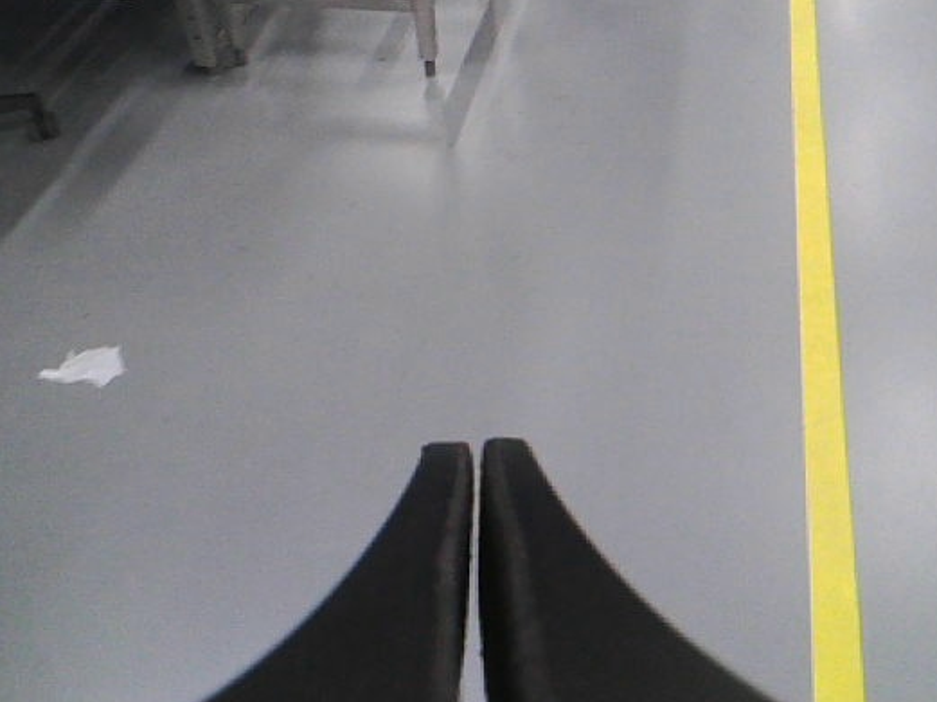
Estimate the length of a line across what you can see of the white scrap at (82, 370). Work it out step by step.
Actual size: about 13.6 cm
Edge pixels: (38, 376), (122, 365)
Size in the image = sqrt((122 - 38)^2 + (376 - 365)^2) = 85 px
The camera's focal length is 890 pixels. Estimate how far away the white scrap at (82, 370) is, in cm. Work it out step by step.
Distance = focal length * actual size / size in the image = 890 * 13.6 / 85 = 142.4 cm
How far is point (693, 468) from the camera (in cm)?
125.5
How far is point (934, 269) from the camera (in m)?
1.50
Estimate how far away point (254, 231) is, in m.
1.69
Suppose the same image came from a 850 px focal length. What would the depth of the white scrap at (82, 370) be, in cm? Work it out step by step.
Distance = focal length * actual size / size in the image = 850 * 13.6 / 85 = 136.0 cm
